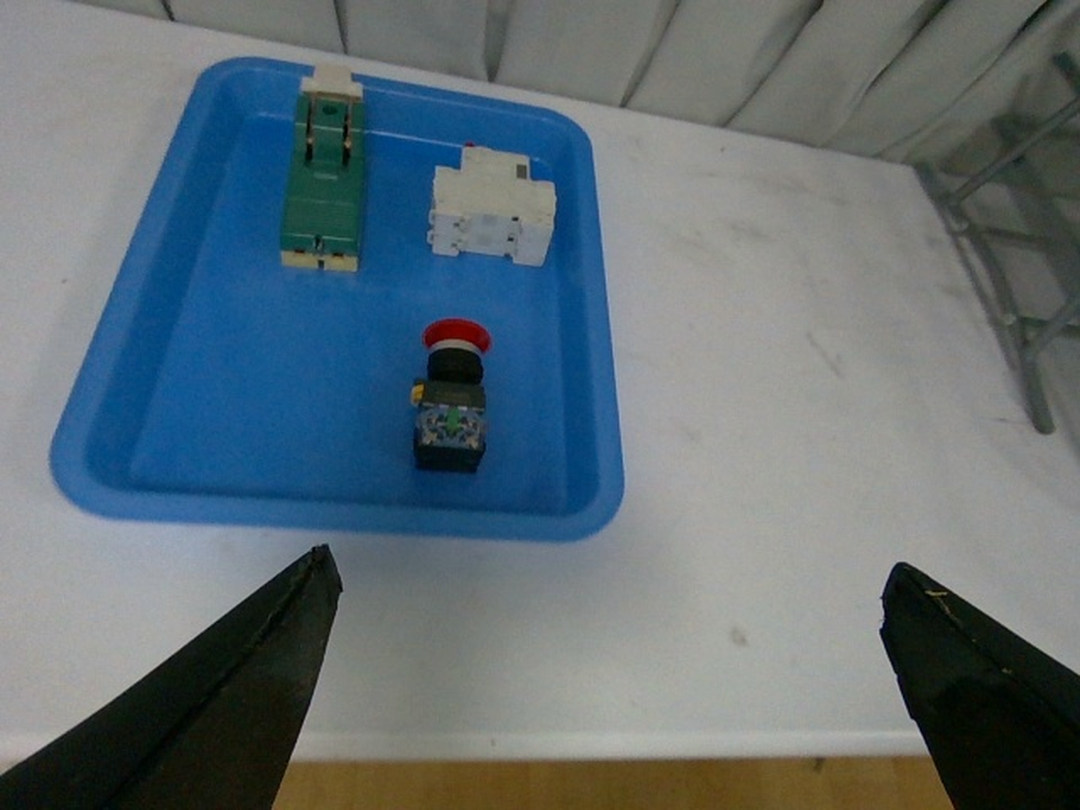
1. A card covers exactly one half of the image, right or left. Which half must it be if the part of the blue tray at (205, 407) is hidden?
left
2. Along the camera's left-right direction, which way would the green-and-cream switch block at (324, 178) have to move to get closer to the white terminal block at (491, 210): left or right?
right
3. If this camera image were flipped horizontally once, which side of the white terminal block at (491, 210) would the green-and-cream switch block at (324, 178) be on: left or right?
right
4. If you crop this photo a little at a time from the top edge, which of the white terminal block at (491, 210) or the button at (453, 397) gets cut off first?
the white terminal block
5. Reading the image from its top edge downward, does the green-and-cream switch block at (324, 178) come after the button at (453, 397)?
no
